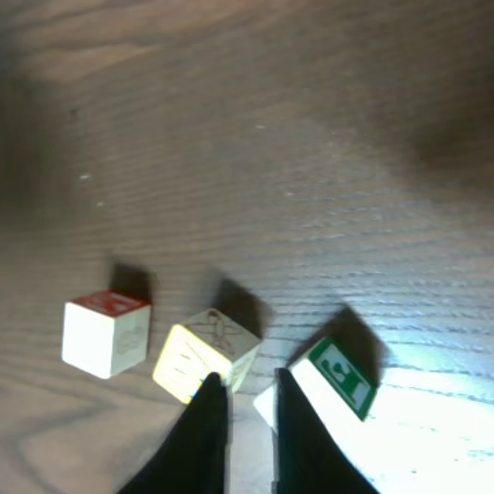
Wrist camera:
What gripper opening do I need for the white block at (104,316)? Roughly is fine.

0.04 m

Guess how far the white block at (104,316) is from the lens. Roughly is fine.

0.20 m

